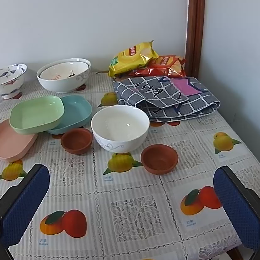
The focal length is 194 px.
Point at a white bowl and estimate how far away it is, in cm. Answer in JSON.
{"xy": [120, 128], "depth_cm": 44.3}
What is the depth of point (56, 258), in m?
0.218
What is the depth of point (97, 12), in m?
0.659
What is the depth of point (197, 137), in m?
0.441
